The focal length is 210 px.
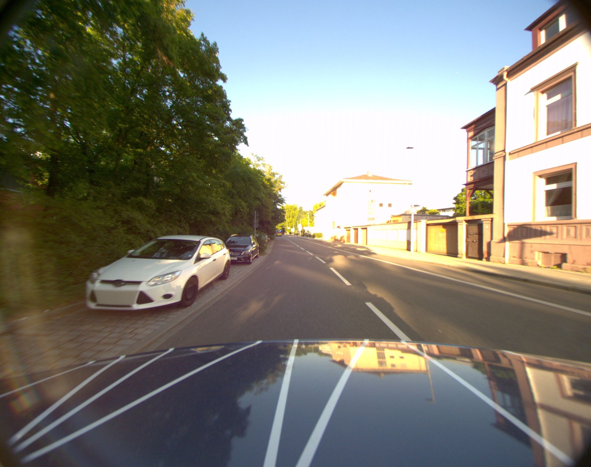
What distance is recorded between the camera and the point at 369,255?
1629cm

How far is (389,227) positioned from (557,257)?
42.1 ft

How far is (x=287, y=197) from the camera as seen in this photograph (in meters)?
48.7

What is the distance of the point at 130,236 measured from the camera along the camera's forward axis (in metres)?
7.59

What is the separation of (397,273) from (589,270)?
6.50 m

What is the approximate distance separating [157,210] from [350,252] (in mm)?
14362

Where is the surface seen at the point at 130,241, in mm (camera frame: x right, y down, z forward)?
(-4972, 160, 6231)

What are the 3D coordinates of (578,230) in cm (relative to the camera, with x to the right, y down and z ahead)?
(1064, -21, 785)

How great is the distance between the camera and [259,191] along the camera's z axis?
22.3m

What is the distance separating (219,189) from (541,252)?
14.7 metres

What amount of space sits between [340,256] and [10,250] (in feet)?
45.0

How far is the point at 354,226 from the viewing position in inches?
1401

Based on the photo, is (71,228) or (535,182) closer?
(71,228)

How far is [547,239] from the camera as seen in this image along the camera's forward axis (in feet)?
28.7

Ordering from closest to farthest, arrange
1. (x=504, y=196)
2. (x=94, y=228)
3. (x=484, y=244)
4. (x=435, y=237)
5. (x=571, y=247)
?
(x=94, y=228) < (x=571, y=247) < (x=504, y=196) < (x=484, y=244) < (x=435, y=237)

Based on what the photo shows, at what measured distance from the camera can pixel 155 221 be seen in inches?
352

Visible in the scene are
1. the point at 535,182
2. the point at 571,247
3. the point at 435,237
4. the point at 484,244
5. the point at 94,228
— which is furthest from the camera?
the point at 435,237

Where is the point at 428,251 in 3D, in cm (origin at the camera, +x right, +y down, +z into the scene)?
(1027, 120, 1613)

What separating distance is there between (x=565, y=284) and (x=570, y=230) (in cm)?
329

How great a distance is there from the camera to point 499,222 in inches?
415

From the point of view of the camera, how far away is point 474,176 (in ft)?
40.8

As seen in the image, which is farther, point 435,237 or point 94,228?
point 435,237

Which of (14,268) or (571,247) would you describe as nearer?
(14,268)
